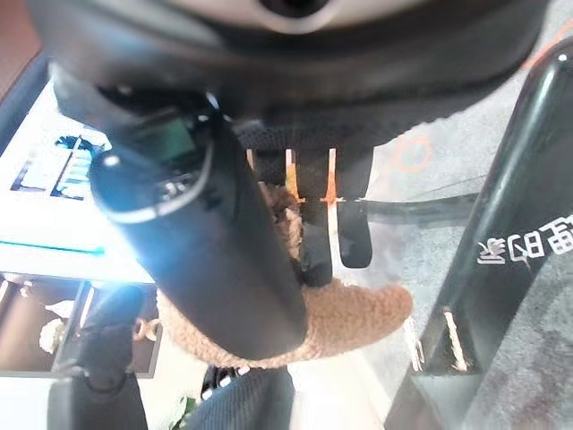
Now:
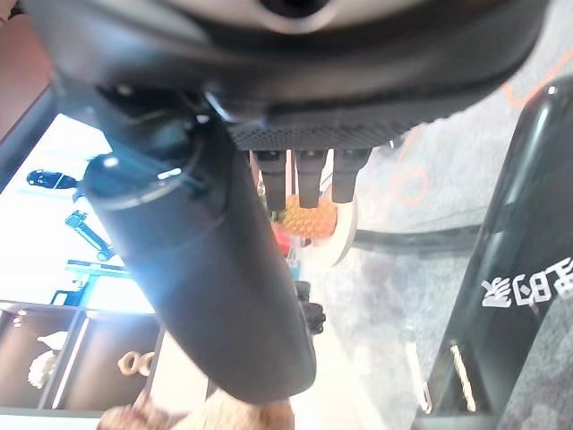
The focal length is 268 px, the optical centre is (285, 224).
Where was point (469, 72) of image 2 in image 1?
on the gripper
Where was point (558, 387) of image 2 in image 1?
[545, 344]
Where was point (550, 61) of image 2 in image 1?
[560, 21]
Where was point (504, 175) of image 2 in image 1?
[507, 139]
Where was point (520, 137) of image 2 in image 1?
[526, 100]
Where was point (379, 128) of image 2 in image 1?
on the gripper
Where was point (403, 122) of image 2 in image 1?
on the gripper
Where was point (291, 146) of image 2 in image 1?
on the gripper
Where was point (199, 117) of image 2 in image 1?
on the gripper
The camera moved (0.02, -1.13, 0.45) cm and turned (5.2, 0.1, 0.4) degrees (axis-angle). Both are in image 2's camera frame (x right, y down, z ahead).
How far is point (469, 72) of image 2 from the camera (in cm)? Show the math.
In image 1: it moves with the camera, so can't triangulate
Depth by eye ≈ 4.7 cm
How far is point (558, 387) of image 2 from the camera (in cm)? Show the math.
In image 1: (545, 344)
Lens distortion: too large to triangulate
Depth by eye ≈ 20.2 cm
